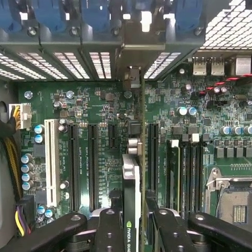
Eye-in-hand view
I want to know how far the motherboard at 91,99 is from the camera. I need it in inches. Around 8.3 inches
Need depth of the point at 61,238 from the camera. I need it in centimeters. Around 8.4 centimeters
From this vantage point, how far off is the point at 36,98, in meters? Around 0.206 meters
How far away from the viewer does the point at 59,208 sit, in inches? Around 8.3 inches
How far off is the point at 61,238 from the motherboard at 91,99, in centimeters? Around 14.6 centimeters
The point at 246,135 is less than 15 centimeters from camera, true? Nope
